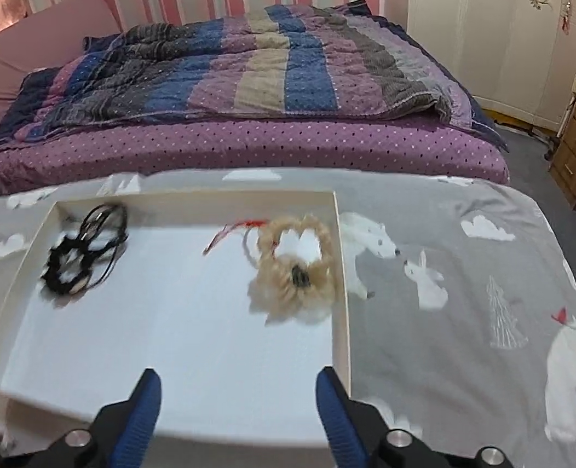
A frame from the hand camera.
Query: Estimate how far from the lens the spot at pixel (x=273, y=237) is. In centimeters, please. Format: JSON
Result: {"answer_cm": 30.0}
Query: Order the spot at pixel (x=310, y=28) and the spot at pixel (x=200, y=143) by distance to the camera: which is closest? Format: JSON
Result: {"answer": "spot at pixel (x=200, y=143)"}
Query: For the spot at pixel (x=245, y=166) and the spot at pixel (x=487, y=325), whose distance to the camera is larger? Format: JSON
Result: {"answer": "spot at pixel (x=245, y=166)"}
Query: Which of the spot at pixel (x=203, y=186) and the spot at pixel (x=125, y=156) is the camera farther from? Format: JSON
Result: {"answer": "spot at pixel (x=125, y=156)"}
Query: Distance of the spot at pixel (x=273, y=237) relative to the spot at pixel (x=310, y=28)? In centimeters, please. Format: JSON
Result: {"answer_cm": 183.2}
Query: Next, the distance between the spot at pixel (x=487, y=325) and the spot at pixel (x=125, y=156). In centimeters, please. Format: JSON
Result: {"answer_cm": 107.0}
